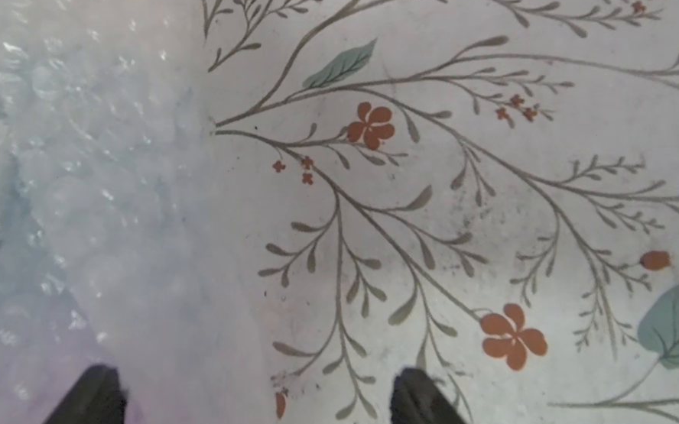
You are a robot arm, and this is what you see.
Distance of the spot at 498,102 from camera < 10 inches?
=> yes
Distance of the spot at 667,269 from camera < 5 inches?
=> no
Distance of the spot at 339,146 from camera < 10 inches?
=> yes
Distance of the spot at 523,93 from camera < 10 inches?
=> yes
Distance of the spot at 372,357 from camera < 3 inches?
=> no
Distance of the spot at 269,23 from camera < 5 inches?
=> no
